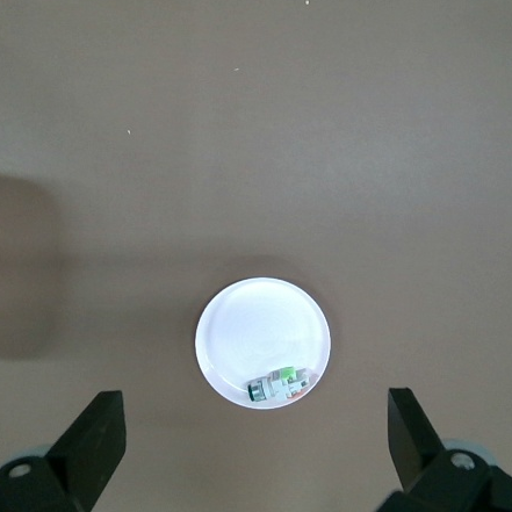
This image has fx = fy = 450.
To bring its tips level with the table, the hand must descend 46 centimeters.
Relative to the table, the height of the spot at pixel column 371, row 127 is 0 centimeters.
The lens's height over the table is 62 centimeters.
